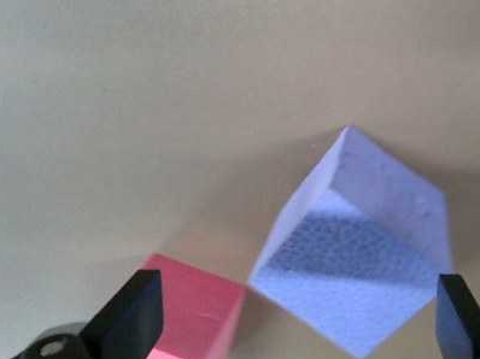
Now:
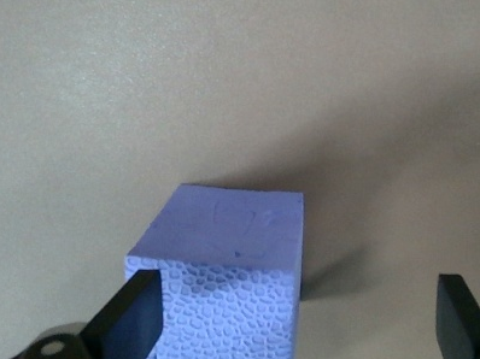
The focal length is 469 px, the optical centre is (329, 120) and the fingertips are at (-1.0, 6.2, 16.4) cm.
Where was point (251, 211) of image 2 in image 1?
[410, 191]
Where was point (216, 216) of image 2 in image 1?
[386, 180]
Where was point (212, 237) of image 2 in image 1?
[388, 204]
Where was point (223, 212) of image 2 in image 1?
[390, 180]
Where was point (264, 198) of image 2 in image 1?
[417, 181]
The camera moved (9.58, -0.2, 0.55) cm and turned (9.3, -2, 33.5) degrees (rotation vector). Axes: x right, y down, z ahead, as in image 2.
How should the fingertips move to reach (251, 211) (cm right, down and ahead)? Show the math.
Match in image 1: (410, 191)
Lens distortion: small
Corrected for the turn = (410, 191) rotated by (-9.3, 2, -33.5) degrees = (478, 203)
Shift in x = 478 - 251 = 227 px
Pixels from centre = 478 - 329 = 149 px
Depth = (focal length · move right - pixels from centre · move ahead) / shift = (469 · 9.58 - 149 · 0.55) / 227 = (4493.02 - 81.95) / 227 = 4411.07 / 227 = 19.4 cm
Right of the camera = (x - centre x) · depth / focal length = (251 - 329) · 19.4 / 469 = -3.2 cm
Down from the camera = (y - centre y) · depth / focal length = (211 - 120) · 19.4 / 469 = 3.8 cm
From the fingertips = (right, down, depth) - fingertips = (-3.2, 3.8, 19.4) - (-1.0, 6.2, 16.4) = (-2.2, -2.4, 3.0) cm
Between the fingers? no
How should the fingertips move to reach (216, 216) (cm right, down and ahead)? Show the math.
Match in image 1: (386, 180)
Lens distortion: small
Corrected for the turn = (386, 180) rotated by (-9.3, 2, -33.5) degrees = (450, 208)
Shift in x = 450 - 216 = 234 px
Pixels from centre = 450 - 329 = 121 px
Depth = (focal length · move right - pixels from centre · move ahead) / shift = (469 · 9.58 - 121 · 0.55) / 234 = (4493.02 - 66.55) / 234 = 4426.47 / 234 = 18.9 cm
Right of the camera = (x - centre x) · depth / focal length = (216 - 329) · 18.9 / 469 = -4.6 cm
Down from the camera = (y - centre y) · depth / focal length = (216 - 120) · 18.9 / 469 = 3.9 cm
From the fingertips = (right, down, depth) - fingertips = (-4.6, 3.9, 18.9) - (-1.0, 6.2, 16.4) = (-3.6, -2.3, 2.5) cm
Between the fingers? no
